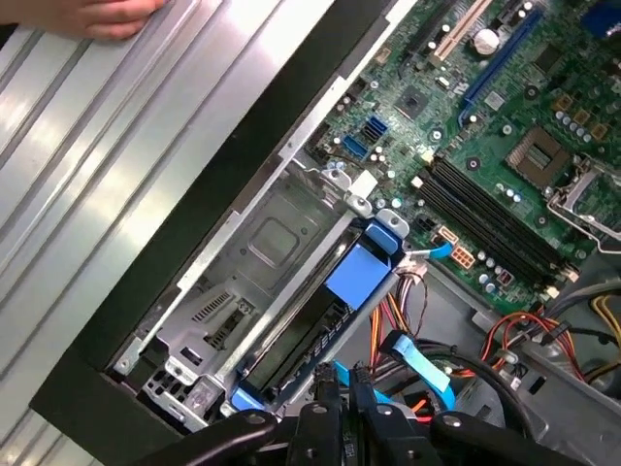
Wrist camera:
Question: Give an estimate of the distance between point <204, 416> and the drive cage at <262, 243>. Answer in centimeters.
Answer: Just about 18.2 cm.

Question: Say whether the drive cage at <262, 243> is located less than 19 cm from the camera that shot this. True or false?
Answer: False

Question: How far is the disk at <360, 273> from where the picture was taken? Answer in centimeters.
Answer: Maybe 19.1 cm.

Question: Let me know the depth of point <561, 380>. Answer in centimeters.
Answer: Roughly 26.6 cm.

